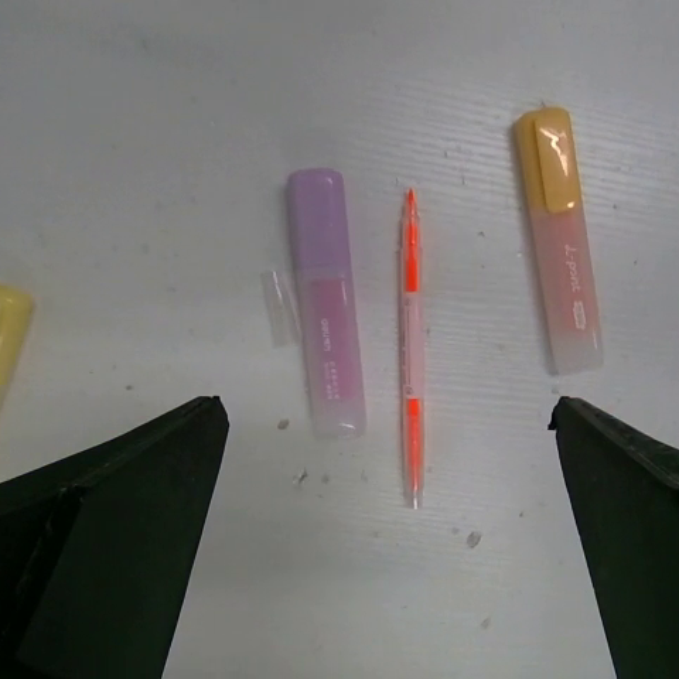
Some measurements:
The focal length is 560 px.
Query: Report the distance the thin orange pen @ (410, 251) lies ahead of the fingertips along the gripper's heading. Round it.
Result: approx. 11 cm
Query: Can you tell me the distance from the gripper's fingers to the purple marker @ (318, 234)? Round it.
Result: approx. 11 cm
